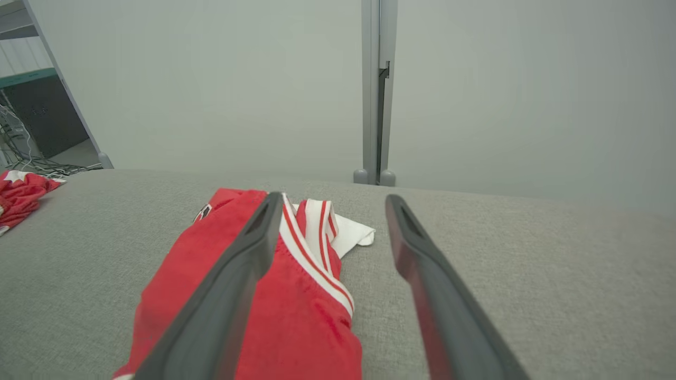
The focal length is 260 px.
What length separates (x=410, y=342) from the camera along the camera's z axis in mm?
177

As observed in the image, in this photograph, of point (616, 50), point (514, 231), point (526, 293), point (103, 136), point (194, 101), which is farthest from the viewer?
point (103, 136)

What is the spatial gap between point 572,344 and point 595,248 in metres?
0.128

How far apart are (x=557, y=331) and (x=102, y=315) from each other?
1.173ft

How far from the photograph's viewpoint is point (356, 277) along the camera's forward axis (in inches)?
8.91

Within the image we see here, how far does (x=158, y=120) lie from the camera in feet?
2.478

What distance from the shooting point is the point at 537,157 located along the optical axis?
54.0 centimetres

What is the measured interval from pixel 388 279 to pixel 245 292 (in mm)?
176

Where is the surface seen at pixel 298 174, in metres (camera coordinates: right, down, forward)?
(-0.106, -0.035, 0.720)

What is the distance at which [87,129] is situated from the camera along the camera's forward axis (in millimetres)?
857

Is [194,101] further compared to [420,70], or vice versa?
[194,101]

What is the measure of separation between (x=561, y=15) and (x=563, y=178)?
12.67 inches

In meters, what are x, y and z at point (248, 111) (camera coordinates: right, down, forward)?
(-0.227, -0.196, 0.662)

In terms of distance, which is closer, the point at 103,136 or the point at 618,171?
the point at 618,171

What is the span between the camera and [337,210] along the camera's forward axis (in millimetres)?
319

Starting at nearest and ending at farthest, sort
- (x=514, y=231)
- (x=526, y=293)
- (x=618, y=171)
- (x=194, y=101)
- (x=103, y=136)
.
1. (x=526, y=293)
2. (x=514, y=231)
3. (x=618, y=171)
4. (x=194, y=101)
5. (x=103, y=136)

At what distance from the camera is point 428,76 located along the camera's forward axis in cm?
51.8

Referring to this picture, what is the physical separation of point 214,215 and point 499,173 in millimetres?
610

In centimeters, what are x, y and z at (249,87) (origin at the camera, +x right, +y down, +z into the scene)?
(-21.5, -24.5, 62.9)

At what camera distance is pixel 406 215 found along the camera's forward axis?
9.3 cm

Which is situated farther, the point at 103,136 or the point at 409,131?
the point at 103,136

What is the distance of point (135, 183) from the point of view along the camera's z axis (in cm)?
42.8

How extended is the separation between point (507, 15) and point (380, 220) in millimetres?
441
